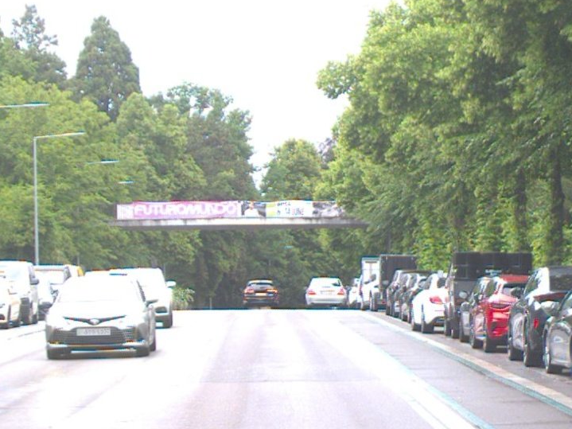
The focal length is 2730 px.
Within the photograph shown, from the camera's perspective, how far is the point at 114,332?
48116 millimetres

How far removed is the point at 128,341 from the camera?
48344 millimetres

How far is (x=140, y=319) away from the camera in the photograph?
158 feet

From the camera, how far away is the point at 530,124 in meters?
71.6
